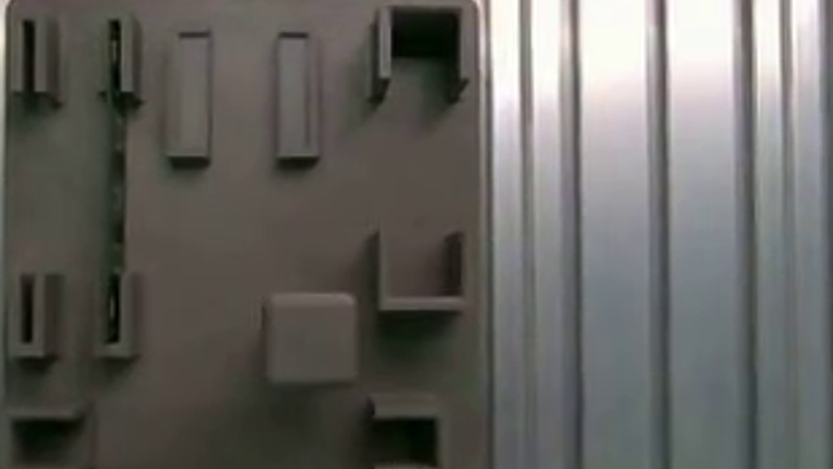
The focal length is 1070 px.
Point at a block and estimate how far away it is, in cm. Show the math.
Pixel: (311, 340)
Endpoints: (265, 339), (357, 339)
Size in pixels = 357 - 265 = 92 px
Physical size ≈ 2.8 cm
Depth = focal length · physical size / size in pixels = 1070 · 2.8 / 92 = 32.6 cm
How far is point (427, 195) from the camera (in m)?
0.464
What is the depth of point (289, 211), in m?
0.461
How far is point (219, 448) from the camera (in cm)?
46.2
